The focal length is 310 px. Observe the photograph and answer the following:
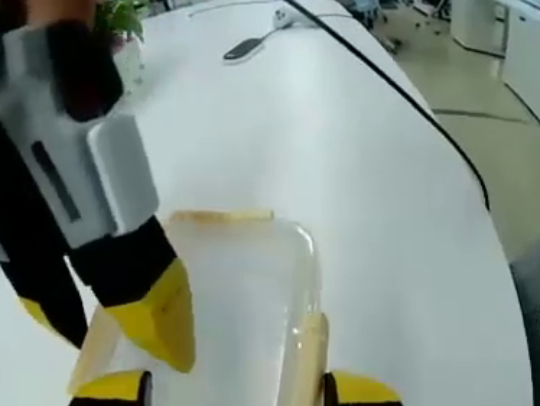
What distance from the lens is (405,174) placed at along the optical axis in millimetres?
279

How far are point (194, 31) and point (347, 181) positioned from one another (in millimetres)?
817

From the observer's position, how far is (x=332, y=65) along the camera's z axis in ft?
1.545

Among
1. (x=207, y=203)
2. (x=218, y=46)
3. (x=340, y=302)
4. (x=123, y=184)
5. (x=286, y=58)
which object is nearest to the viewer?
(x=123, y=184)

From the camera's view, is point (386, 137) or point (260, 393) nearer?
point (260, 393)

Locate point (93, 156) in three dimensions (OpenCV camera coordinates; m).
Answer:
(-0.044, -0.013, 0.067)

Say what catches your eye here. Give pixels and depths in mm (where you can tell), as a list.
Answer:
- table (358,163): 296 mm
- black cable (381,72)
- yellow latches (306,373): 108 mm

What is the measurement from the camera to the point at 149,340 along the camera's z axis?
0.295 ft

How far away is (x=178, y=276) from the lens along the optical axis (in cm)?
10.1

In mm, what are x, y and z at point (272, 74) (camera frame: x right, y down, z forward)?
(7, -211, 471)

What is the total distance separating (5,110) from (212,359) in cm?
18.7

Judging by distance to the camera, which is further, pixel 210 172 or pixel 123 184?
pixel 210 172

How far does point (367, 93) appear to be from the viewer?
1.294 feet

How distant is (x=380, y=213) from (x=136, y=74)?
0.481 m

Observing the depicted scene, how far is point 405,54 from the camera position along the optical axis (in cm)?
261.7

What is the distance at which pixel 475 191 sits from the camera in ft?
0.829

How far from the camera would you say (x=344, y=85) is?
41.4 centimetres

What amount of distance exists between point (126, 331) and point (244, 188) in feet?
0.697
